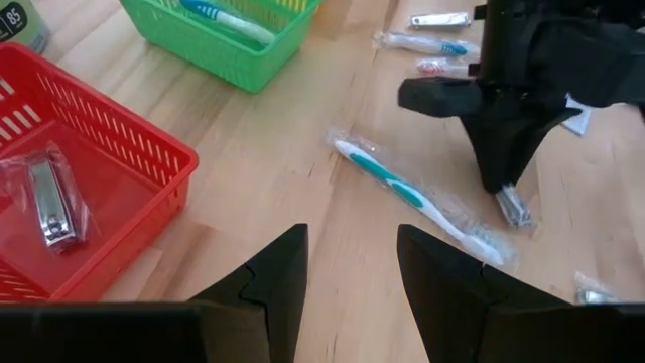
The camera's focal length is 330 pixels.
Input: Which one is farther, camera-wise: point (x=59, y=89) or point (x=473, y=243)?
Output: Point (x=473, y=243) is farther.
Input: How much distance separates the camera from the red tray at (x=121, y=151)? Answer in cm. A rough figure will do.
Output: It's 23 cm away.
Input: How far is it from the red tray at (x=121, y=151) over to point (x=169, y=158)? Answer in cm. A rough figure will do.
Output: Best guess: 5 cm.
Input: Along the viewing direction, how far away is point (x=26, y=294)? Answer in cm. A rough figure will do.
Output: It's about 18 cm away.
